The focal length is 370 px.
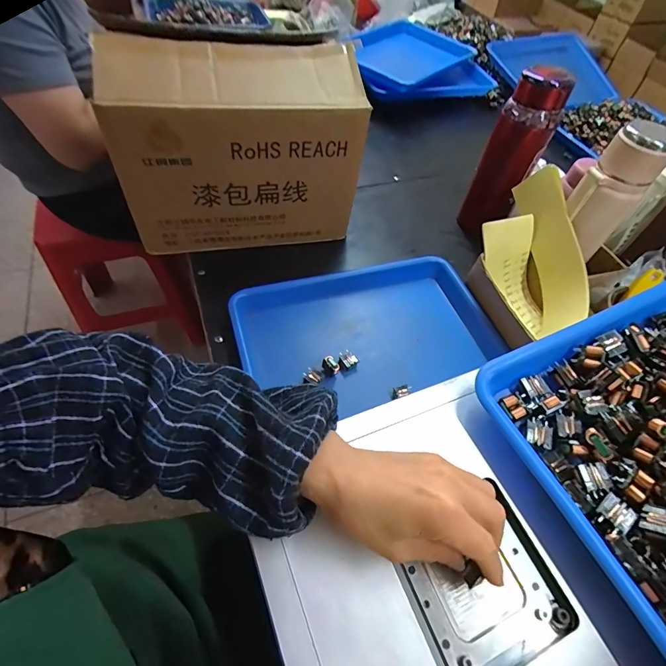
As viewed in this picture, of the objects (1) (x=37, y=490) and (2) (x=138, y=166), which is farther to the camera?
(2) (x=138, y=166)

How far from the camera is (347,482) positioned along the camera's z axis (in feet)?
0.720

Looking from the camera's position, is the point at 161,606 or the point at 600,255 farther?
the point at 600,255

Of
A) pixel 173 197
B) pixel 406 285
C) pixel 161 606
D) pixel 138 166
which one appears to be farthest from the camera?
pixel 406 285

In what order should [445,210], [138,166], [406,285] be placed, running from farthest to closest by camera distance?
[445,210]
[406,285]
[138,166]

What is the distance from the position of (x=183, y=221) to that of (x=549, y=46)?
121.4 cm

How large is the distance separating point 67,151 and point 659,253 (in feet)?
3.005

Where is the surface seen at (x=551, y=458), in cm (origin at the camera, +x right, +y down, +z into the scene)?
(16.3, 9.4, 28.0)

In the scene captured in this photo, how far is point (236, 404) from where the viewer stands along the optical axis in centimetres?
25.2

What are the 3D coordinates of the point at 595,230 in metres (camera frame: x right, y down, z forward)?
(0.337, -0.132, 0.482)

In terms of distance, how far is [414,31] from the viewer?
3.636ft

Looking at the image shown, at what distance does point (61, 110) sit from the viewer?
1.842 ft

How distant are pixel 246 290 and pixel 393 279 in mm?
219

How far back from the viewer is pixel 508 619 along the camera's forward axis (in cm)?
23.9

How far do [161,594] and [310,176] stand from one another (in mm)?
521

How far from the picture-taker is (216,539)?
467 millimetres

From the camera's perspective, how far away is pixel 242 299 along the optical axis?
495mm

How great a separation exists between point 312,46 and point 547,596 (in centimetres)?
62.0

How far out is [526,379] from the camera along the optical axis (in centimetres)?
31.4

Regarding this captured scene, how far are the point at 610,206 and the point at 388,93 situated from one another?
0.630m

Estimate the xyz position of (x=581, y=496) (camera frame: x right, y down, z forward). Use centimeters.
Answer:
(17.2, 11.3, 25.9)

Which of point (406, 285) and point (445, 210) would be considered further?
point (445, 210)

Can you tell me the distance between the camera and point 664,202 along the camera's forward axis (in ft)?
1.656
